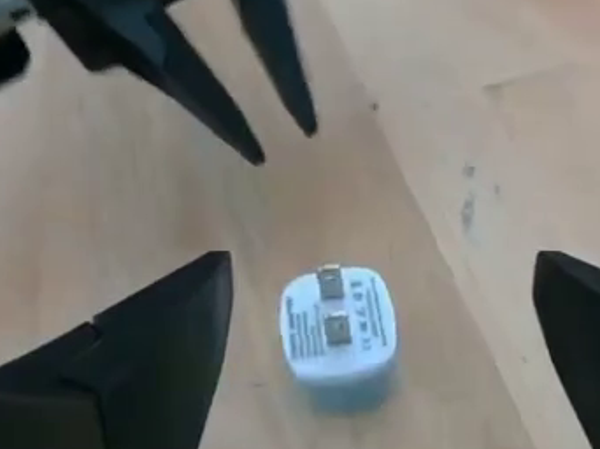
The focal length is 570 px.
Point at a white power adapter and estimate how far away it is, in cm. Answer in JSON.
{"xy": [337, 307], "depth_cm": 14.8}
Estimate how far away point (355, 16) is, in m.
0.276
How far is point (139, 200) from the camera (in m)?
0.220
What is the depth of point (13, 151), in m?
0.243
